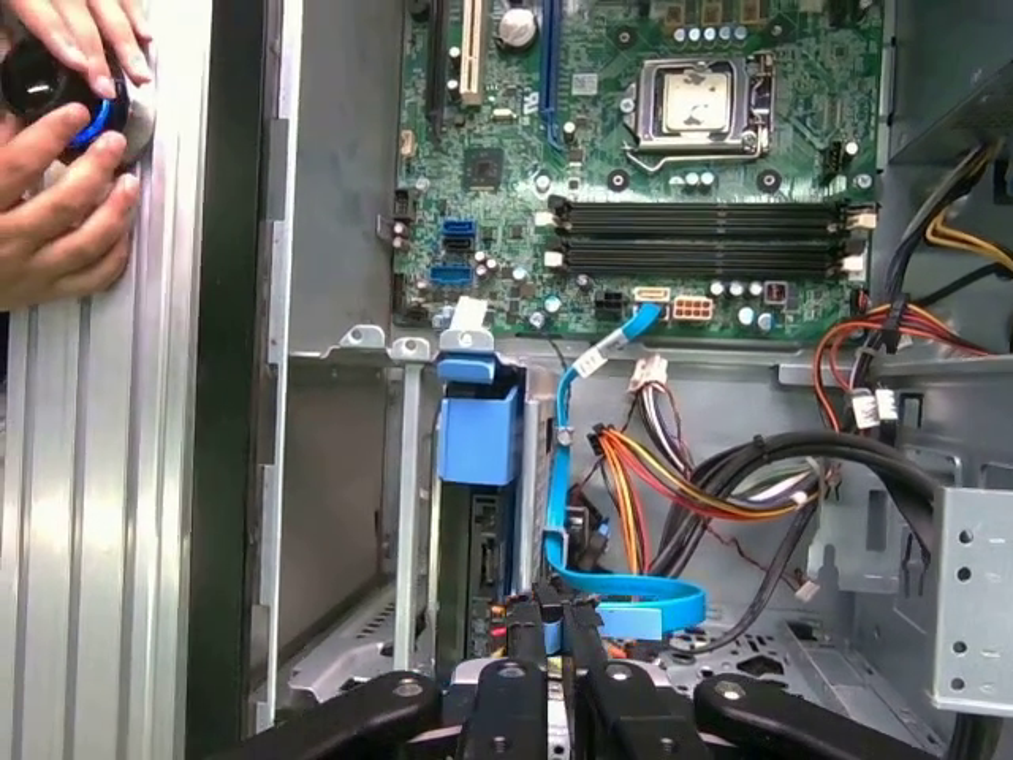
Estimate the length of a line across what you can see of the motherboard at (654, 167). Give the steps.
True span: about 25.0 cm
Opposite edges: (398, 164), (875, 171)
Span in the image = sqrt((875 - 398)^2 + (171 - 164)^2) = 477 px
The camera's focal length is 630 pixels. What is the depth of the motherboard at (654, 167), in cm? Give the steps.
Depth = focal length * true span / span in the image = 630 * 25.0 / 477 = 33.0 cm
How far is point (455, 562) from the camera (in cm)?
20.5
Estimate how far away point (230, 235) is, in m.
0.195
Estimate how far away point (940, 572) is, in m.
0.172
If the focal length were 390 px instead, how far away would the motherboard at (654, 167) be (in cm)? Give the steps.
Depth = focal length * true span / span in the image = 390 * 25.0 / 477 = 20.4 cm
